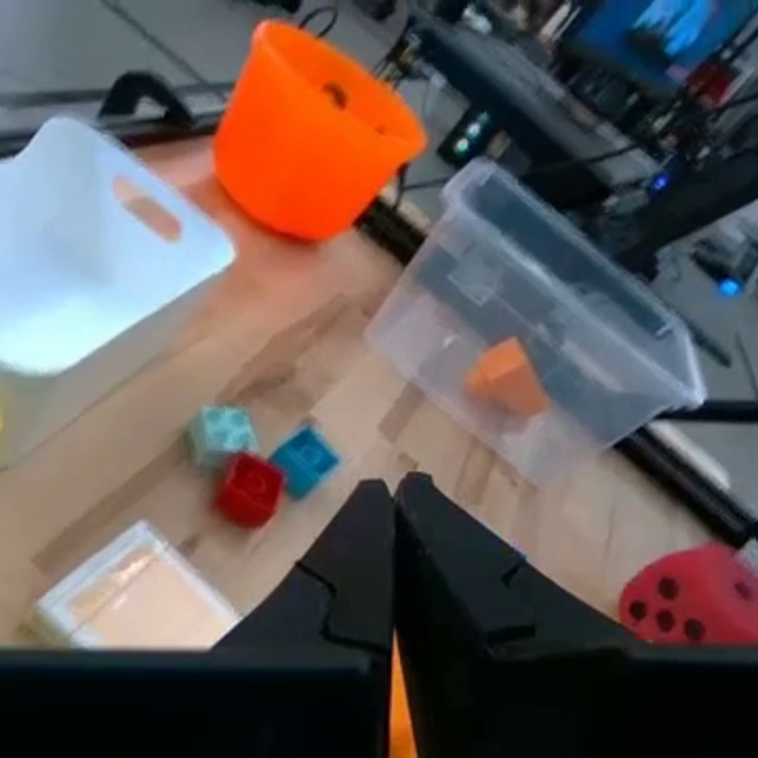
the die seen at 220,428 side relative to gripper (left/right) ... left
the die seen at 220,428 along-axis distance ahead of gripper ... 26 centimeters
